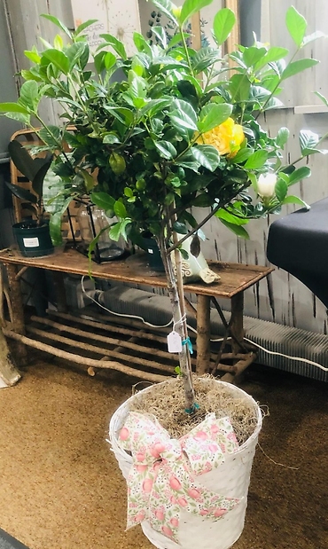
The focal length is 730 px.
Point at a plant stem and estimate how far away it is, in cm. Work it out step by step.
Position in the image: (177, 321)
Endpoints: (163, 234), (191, 410)
Span in the image = √((191 - 163)² + (410 - 234)²) = 178 px
Real span ≈ 38.0 cm
Distance from the camera = focal length · real span / span in the image = 730 · 38.0 / 178 = 155.8 cm
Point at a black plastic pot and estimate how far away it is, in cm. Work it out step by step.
Position in the image: (33, 239)
Endpoints: (15, 223), (51, 253)
Span in the image = √((51 - 15)² + (253 - 223)²) = 47 px
Real span ≈ 14.6 cm
Distance from the camera = focal length · real span / span in the image = 730 · 14.6 / 47 = 226.8 cm
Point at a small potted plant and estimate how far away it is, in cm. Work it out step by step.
Position in the image: (31, 201)
Endpoints: (17, 139), (36, 256)
Span in the image = √((36 - 17)² + (256 - 139)²) = 119 px
Real span ≈ 37.2 cm
Distance from the camera = focal length · real span / span in the image = 730 · 37.2 / 119 = 228.2 cm
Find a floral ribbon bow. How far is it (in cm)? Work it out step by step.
Position in the image: (175, 471)
Endpoints: (128, 528), (211, 413)
Span in the image = √((211 - 128)² + (528 - 413)²) = 142 px
Real span ≈ 29.0 cm
Distance from the camera = focal length · real span / span in the image = 730 · 29.0 / 142 = 149.1 cm
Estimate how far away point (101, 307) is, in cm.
265.7
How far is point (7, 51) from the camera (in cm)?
263.5
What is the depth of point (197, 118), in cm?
132.4
